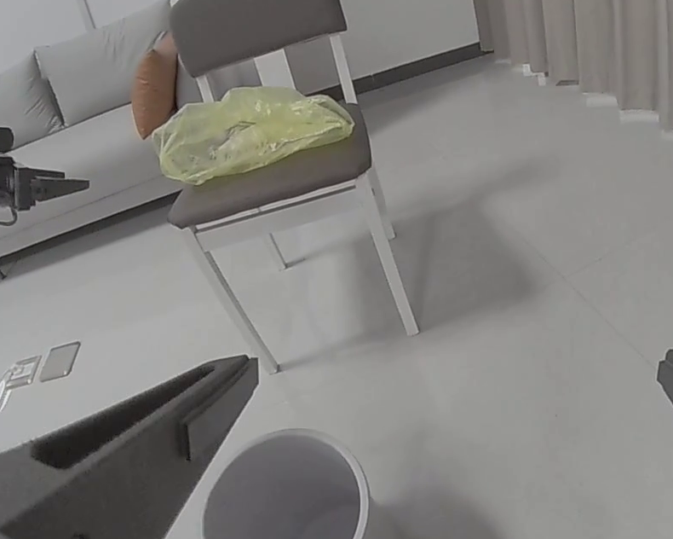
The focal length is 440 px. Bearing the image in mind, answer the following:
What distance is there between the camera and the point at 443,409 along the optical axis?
81.7cm

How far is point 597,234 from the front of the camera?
0.967 meters

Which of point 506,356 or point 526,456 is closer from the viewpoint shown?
point 526,456

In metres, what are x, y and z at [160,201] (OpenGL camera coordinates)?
(-0.797, 0.272, -1.976)

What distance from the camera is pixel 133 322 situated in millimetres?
1365

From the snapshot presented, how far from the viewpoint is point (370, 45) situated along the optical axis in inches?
86.28

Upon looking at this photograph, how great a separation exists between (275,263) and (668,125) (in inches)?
52.52

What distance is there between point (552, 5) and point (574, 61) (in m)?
0.262

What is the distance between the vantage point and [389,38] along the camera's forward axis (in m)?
2.175

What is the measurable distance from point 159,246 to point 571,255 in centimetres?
141.8

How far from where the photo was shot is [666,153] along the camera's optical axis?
1.068 metres

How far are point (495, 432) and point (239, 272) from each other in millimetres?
892

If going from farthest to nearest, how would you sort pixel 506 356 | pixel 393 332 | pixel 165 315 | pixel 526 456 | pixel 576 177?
pixel 165 315 → pixel 576 177 → pixel 393 332 → pixel 506 356 → pixel 526 456

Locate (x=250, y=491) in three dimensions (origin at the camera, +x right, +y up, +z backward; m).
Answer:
(-0.133, -0.323, -0.647)

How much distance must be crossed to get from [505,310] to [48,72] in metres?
2.182

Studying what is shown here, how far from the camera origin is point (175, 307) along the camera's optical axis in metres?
1.354

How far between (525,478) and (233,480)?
0.437m

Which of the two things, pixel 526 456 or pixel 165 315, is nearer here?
pixel 526 456

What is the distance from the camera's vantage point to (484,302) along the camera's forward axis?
0.968m

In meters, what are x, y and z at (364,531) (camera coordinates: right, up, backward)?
(0.018, -0.296, -0.486)

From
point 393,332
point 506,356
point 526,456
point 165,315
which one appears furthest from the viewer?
point 165,315

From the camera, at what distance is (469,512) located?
66.6 centimetres
